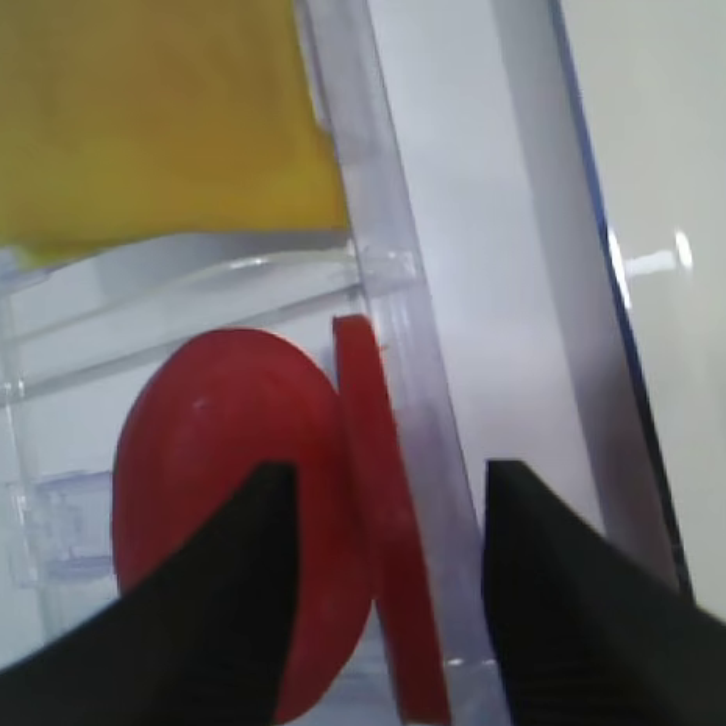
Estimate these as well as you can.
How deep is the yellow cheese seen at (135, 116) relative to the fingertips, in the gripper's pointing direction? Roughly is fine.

0.07 meters ahead.

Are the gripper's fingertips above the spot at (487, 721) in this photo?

Yes.

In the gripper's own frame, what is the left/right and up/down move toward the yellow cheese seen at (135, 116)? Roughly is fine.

Move the gripper 0.06 meters left and 0.05 meters up.

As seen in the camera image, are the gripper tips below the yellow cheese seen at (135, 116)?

Yes.

